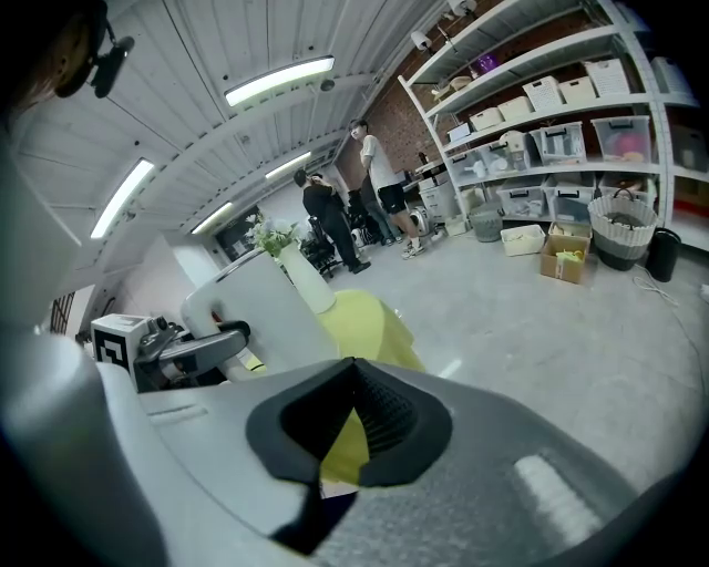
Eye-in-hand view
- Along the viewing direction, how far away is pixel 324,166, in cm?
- Roughly 482.2 cm
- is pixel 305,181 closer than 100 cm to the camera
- Nope
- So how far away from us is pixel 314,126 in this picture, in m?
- Roughly 2.818 m
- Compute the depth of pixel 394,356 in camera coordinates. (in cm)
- Roughly 32.6 cm
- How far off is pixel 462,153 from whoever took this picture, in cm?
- Roughly 120.3 cm
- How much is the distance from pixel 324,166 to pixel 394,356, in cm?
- Roughly 601.9 cm
